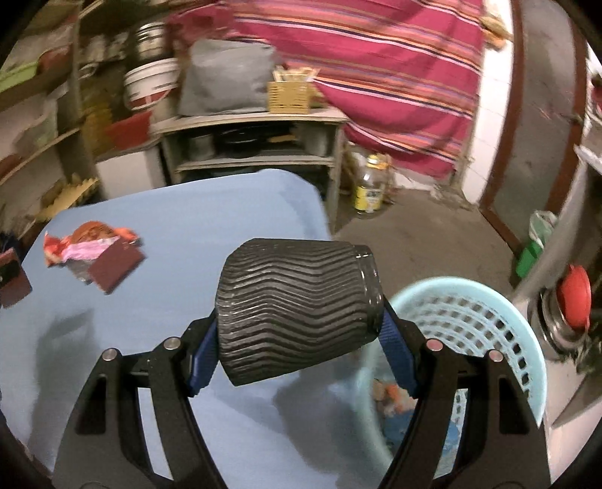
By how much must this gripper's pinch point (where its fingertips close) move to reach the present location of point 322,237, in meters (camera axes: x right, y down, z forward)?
(0.033, -0.041, 0.238)

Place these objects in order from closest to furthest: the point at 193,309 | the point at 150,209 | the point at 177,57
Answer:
the point at 193,309 < the point at 150,209 < the point at 177,57

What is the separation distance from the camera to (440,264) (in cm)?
96.1

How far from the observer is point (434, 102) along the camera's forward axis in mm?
1022

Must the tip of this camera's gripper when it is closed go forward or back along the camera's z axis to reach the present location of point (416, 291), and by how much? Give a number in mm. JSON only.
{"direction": "forward", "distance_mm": 89}

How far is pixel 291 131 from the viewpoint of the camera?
3.141ft

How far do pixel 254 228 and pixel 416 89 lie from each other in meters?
1.274

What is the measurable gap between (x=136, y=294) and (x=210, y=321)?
0.227m

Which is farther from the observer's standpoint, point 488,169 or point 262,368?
point 488,169

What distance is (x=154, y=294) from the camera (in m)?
0.236

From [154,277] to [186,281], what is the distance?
5.2 cm

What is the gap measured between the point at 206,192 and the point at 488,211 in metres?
1.720

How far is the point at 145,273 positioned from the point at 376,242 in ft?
3.272

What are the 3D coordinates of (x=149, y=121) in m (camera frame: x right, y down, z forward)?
(-0.643, -0.505, 0.741)

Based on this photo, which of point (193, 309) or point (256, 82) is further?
point (256, 82)

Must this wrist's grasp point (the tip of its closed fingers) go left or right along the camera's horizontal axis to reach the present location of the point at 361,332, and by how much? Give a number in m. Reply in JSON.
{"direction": "right", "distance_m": 0.025}

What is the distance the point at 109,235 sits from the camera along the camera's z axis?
28.0cm

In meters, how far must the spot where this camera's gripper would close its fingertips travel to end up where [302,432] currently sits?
0.116

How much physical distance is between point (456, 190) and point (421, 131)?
56.6 centimetres

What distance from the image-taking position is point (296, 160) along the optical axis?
918mm

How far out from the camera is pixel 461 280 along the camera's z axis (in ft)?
0.753

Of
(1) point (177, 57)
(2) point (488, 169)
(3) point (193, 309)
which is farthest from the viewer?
(2) point (488, 169)

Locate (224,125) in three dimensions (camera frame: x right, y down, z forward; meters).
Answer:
(-0.336, -0.504, 0.902)

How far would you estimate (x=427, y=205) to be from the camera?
135.4 cm

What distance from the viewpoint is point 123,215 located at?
358 mm

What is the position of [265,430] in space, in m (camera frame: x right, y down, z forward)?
(-0.028, 0.152, 0.137)

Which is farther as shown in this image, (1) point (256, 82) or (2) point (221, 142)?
(2) point (221, 142)
